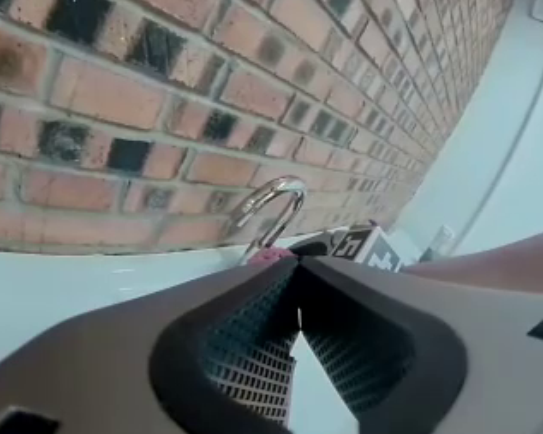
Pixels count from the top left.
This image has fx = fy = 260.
The surface at x=100, y=234 and the faucet located at x=293, y=208 sit about 28.4 centimeters from each other.
Of the faucet located at x=293, y=208 and the surface at x=100, y=234, the lower depth value goes to the surface at x=100, y=234.
Looking through the camera, the surface at x=504, y=217 is about 118.1 centimeters away.
As far as I can tell, the surface at x=281, y=129 is 39.2 centimeters from the camera.
The distance from the surface at x=514, y=33 to the surface at x=245, y=162 is 188.4 centimeters.
Relative to the camera, the surface at x=494, y=134 sits at a depth of 114.3 centimeters.
Measured from the camera, the surface at x=309, y=18 is 26.6 centimeters away.
